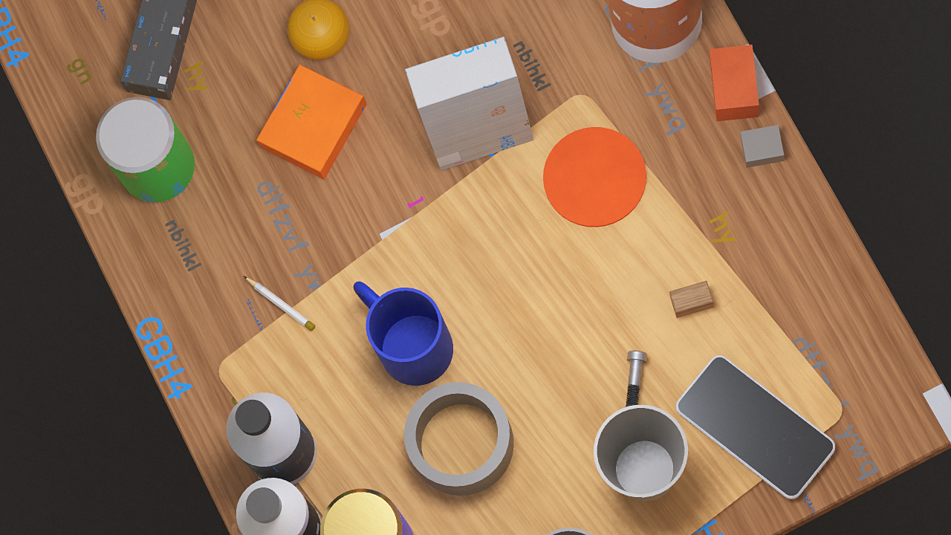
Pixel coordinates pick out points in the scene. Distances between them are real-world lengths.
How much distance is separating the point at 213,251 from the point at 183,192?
0.067 m

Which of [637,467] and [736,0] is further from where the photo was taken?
[736,0]

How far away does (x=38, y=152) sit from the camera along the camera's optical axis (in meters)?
3.723

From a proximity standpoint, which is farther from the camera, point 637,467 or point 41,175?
point 41,175

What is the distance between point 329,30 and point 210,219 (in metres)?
0.214

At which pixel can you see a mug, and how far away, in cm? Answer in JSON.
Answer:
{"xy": [407, 334], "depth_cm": 272.6}

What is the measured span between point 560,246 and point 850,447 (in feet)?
1.088

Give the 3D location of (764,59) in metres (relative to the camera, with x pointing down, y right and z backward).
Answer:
(-0.263, 0.365, -3.661)

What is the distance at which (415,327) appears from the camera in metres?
2.727

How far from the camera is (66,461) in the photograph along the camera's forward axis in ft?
11.865

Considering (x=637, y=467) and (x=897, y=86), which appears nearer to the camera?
(x=637, y=467)

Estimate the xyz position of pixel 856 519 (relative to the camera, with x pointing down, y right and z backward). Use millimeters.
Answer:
(305, 461, -3503)

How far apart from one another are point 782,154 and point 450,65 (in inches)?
13.69

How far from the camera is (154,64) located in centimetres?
278.8

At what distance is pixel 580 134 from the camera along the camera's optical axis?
2759 mm

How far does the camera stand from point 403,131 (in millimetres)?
2784

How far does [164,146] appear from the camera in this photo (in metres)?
2.686

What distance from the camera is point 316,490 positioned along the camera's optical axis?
8.859ft

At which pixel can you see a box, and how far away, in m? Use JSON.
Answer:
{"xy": [470, 103], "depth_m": 2.609}
